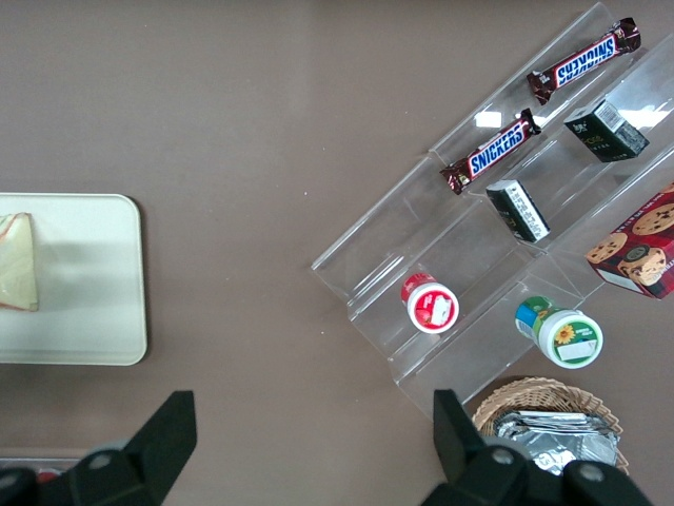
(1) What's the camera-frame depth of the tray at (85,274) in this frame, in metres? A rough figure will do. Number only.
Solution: 0.62
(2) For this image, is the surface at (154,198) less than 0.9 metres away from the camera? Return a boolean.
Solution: True
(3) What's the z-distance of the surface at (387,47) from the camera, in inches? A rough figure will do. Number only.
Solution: 22
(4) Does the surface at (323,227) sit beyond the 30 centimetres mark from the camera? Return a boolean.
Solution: True
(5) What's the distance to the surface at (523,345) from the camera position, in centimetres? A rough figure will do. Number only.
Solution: 54
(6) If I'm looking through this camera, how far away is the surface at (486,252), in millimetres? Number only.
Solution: 603
